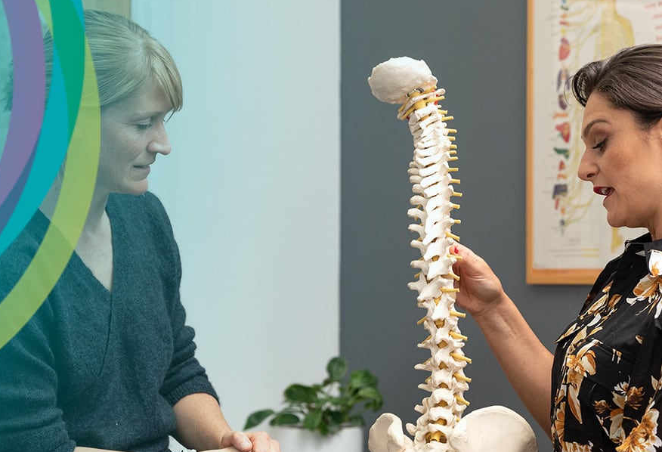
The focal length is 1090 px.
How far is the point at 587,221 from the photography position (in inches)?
104

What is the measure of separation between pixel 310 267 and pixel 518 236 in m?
0.68

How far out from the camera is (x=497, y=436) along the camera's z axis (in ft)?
4.93

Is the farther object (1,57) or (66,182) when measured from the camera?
(1,57)

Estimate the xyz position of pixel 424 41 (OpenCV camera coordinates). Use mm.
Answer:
(258, -511, 3061)

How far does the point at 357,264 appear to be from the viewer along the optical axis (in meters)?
3.23

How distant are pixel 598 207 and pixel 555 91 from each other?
0.32 m

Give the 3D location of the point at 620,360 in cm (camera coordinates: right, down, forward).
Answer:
(35, 16, 135)

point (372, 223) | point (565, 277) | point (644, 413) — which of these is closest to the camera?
point (644, 413)

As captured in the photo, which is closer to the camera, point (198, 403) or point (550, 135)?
point (198, 403)

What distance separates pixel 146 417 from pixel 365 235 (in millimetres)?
1758

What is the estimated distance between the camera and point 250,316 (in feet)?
10.1

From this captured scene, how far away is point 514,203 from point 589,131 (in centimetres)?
137

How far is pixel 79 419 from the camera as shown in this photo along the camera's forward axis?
1422 mm

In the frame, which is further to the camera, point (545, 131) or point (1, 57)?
point (545, 131)

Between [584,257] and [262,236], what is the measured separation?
0.92 meters

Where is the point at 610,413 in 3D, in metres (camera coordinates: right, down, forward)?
(0.34, 0.23, 1.35)

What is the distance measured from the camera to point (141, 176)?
154 cm

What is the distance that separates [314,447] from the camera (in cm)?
276

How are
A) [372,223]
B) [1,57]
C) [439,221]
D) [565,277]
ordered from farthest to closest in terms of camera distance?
[372,223]
[565,277]
[1,57]
[439,221]

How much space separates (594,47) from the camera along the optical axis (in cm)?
267

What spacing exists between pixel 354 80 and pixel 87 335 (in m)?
1.94

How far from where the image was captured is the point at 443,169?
1555 mm
